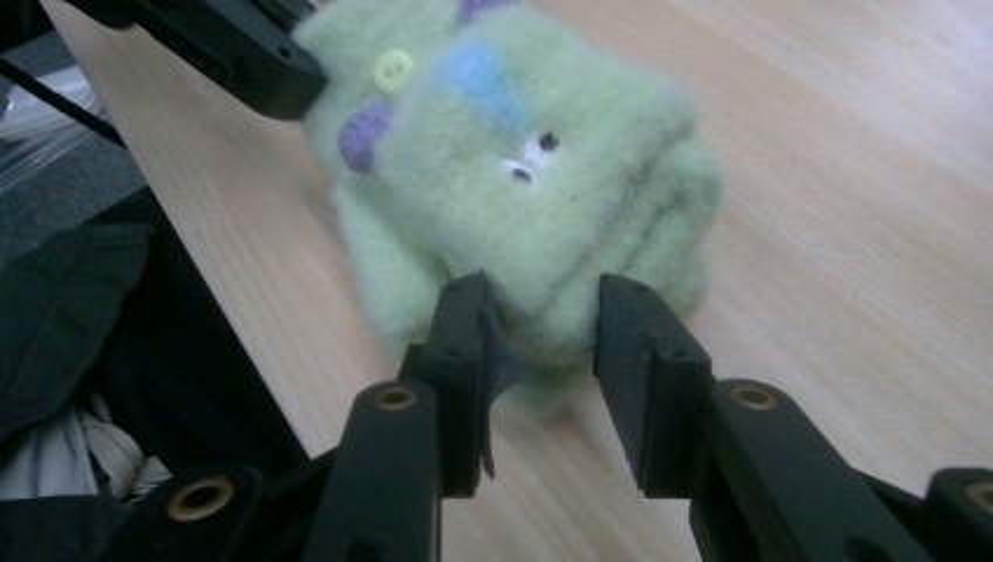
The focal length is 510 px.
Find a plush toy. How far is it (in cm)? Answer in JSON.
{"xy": [518, 162], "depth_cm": 10.1}
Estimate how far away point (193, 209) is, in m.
0.178
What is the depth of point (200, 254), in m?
0.169
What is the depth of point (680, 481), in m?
0.074
